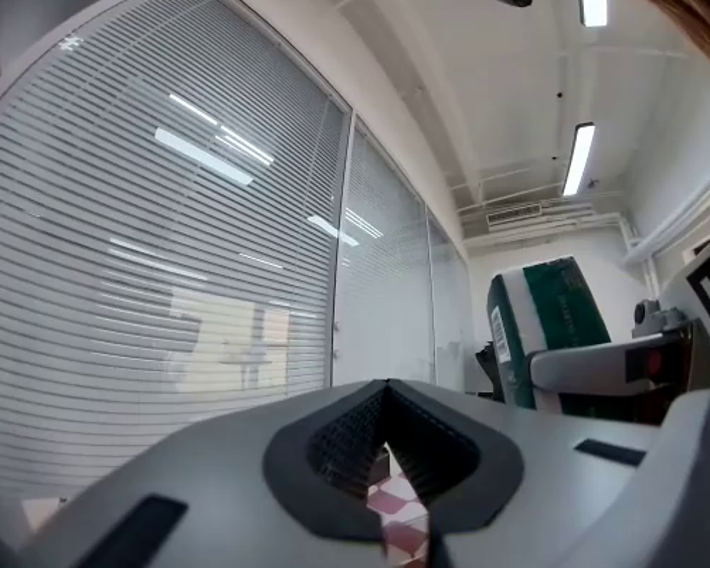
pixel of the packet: 550,317
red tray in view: Nope.
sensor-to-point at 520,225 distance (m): 2.62
